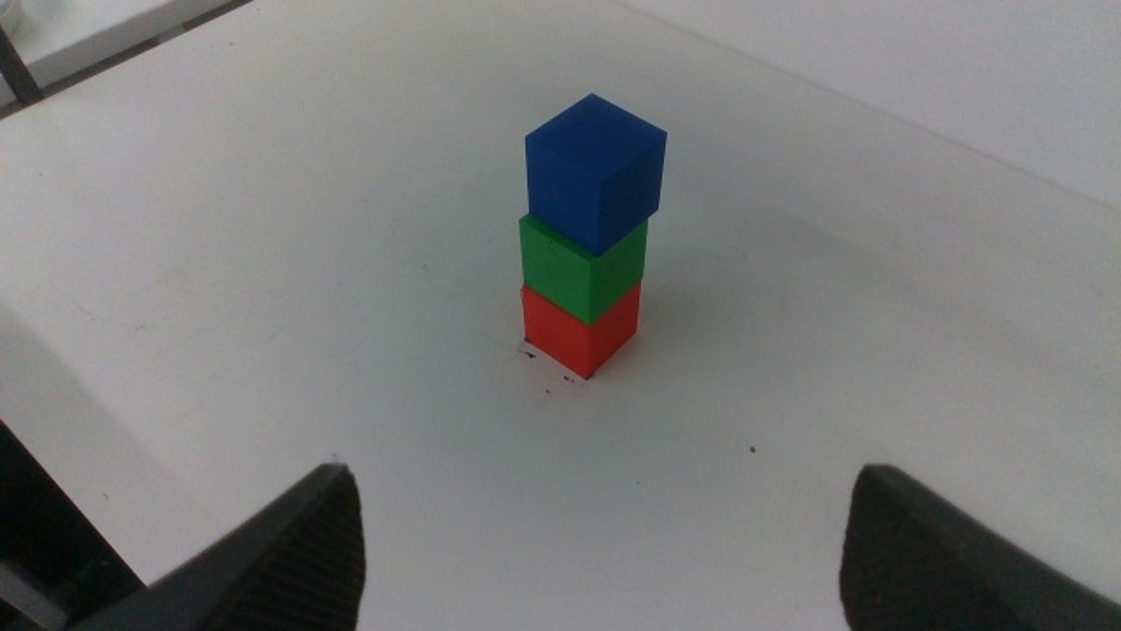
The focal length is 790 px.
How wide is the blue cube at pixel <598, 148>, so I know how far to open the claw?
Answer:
The width across the blue cube at pixel <598, 148> works out to 7.4 centimetres.
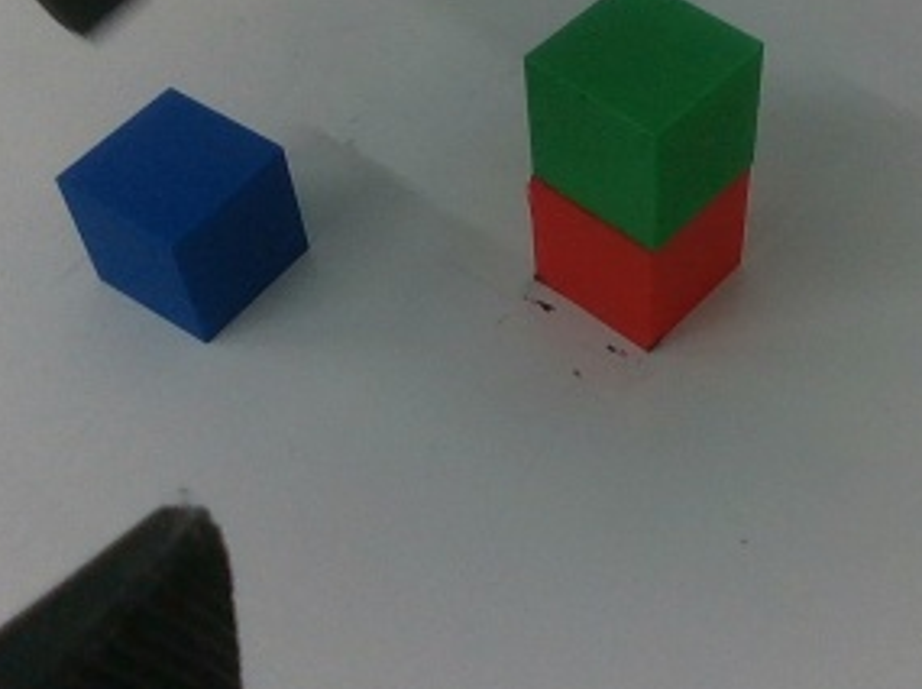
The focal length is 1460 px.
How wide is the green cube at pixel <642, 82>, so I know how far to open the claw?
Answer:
The width across the green cube at pixel <642, 82> works out to 7.3 centimetres.
